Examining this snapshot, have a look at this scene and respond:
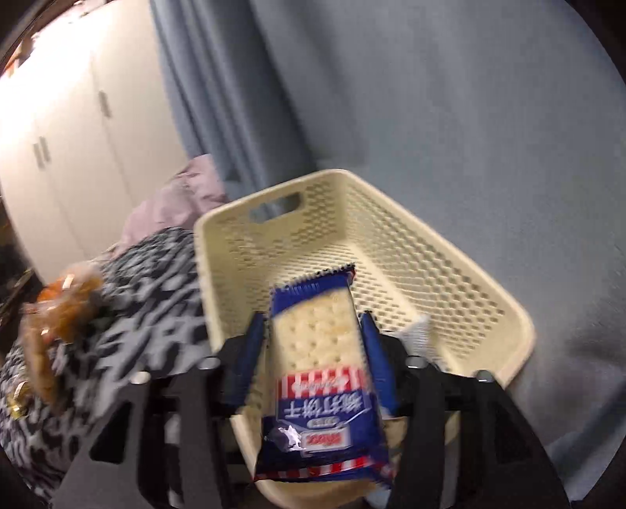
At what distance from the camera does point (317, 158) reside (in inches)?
11.75

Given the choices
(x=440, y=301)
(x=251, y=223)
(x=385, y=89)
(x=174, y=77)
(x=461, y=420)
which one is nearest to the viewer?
(x=461, y=420)

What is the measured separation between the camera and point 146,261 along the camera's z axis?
266 millimetres

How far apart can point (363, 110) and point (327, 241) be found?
0.190 m

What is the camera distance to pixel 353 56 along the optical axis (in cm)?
15.7

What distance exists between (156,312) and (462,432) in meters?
0.221

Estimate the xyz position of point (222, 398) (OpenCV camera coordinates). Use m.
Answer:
(-0.029, 0.047, 0.065)

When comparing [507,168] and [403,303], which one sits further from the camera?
[403,303]

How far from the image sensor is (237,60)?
0.203 metres

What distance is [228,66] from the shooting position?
0.206 m

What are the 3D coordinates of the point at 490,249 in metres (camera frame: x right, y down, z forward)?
(0.127, -0.004, 0.137)

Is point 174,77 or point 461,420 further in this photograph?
point 174,77

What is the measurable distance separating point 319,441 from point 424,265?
17.9 centimetres

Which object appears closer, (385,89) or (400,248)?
(385,89)

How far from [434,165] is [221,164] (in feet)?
0.975

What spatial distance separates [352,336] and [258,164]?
0.249 meters

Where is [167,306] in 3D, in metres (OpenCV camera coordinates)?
(-0.125, 0.044, 0.176)

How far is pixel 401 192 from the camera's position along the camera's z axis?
0.213 m

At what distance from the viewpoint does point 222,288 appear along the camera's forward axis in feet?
0.692

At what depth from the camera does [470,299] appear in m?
0.161

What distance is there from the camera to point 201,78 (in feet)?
0.825

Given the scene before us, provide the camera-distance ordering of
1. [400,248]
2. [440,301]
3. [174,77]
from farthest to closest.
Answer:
1. [174,77]
2. [400,248]
3. [440,301]

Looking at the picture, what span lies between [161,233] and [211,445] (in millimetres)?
390
